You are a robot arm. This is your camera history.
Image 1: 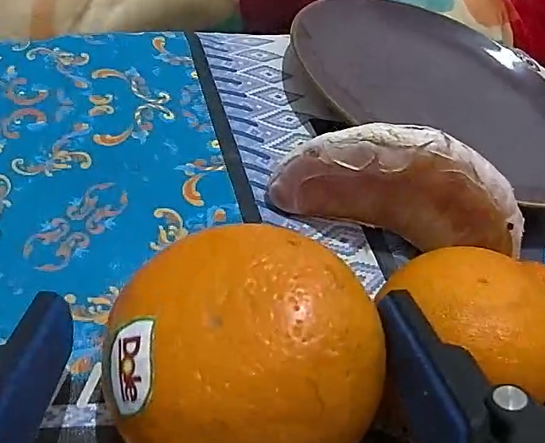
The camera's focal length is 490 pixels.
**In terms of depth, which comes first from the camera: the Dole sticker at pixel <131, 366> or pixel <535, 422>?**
pixel <535, 422>

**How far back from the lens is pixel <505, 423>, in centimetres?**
7.1

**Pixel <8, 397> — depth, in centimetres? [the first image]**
7.0

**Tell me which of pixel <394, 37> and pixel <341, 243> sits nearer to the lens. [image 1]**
pixel <341, 243>

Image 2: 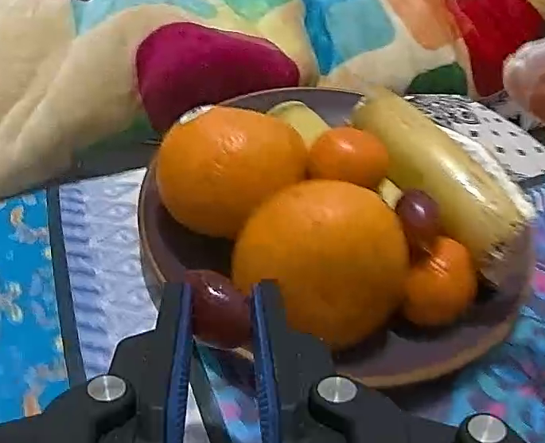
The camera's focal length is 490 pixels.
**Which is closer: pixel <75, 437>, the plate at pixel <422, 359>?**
pixel <75, 437>

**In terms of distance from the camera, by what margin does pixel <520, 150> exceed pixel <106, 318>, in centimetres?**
10.3

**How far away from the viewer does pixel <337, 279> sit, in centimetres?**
15.9

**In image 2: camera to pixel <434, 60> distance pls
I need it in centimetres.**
52.0

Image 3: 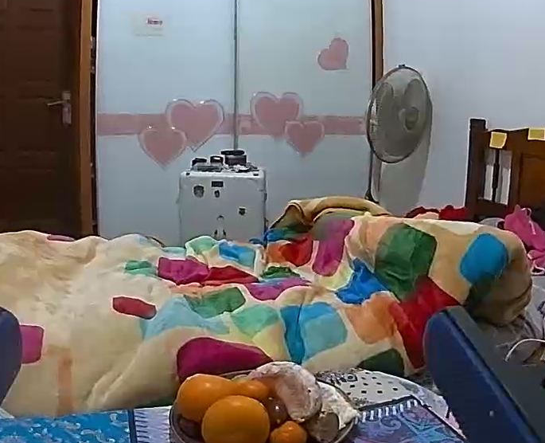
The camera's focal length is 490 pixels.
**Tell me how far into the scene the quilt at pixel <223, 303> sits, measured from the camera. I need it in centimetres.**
94.7

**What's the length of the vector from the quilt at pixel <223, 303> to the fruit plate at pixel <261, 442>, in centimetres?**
52.7

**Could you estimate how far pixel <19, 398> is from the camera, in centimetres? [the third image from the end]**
7.4

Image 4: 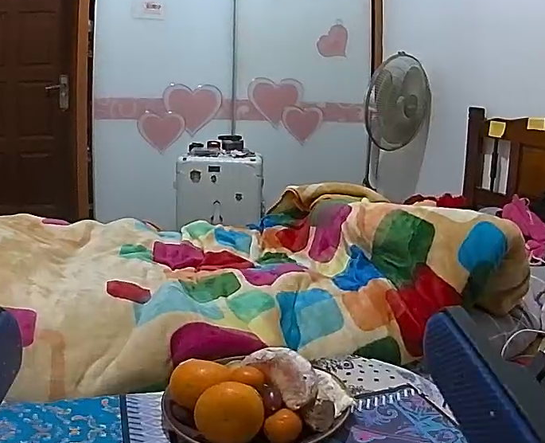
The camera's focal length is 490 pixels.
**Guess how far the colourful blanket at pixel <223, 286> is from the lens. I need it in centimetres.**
93.8

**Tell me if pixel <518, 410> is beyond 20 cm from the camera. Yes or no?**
no

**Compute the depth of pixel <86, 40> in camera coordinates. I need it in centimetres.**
199.9

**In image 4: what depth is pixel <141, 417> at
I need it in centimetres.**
47.6

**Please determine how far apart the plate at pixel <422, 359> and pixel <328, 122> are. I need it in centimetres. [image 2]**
16.0

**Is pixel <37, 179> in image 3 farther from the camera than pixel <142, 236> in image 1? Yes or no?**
yes

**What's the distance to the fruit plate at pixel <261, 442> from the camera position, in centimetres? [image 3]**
42.9

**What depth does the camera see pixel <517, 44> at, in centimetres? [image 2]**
54.3

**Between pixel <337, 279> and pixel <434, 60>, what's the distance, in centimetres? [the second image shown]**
44.5

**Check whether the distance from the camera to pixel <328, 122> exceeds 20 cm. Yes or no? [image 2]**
yes

